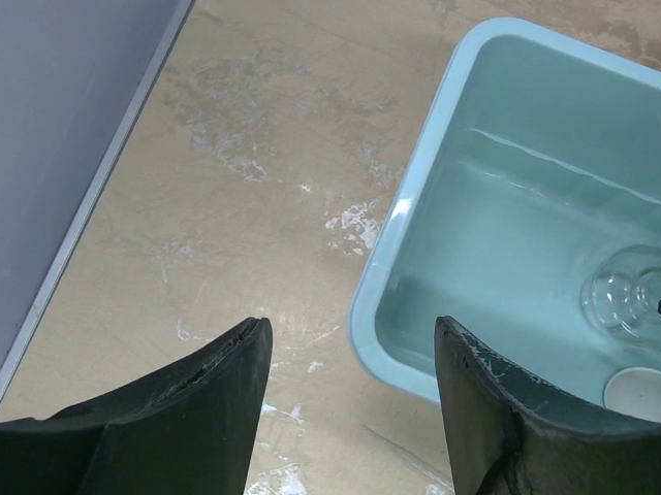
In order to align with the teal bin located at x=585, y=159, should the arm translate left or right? To bring the tool in line with the teal bin located at x=585, y=159, nudge it right.
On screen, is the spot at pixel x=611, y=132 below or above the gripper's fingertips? In the frame, the spot at pixel x=611, y=132 is above the gripper's fingertips.
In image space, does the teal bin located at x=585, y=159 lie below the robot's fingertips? No.
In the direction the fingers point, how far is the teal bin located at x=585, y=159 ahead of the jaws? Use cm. To be level with the teal bin located at x=585, y=159, the gripper must still advance 19.0 cm.
